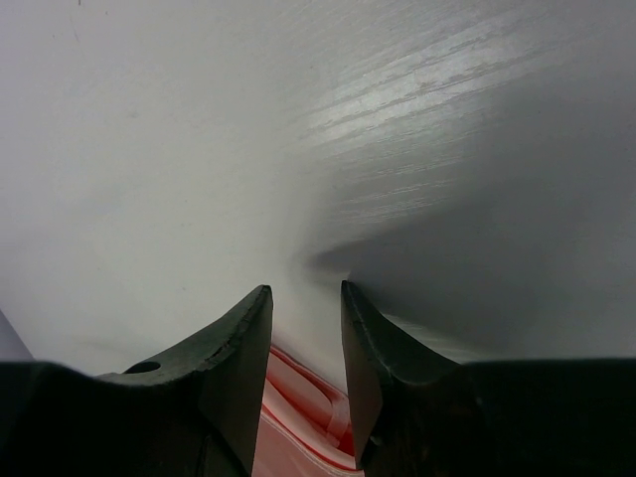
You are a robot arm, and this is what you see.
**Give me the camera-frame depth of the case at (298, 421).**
0.175 meters

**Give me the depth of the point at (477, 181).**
0.105 meters

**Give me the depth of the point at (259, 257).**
0.174 meters

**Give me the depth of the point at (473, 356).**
0.131 meters

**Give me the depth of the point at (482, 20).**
0.088 meters

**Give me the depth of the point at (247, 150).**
0.149 meters

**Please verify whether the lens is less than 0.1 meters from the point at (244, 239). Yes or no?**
no

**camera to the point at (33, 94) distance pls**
0.232 meters

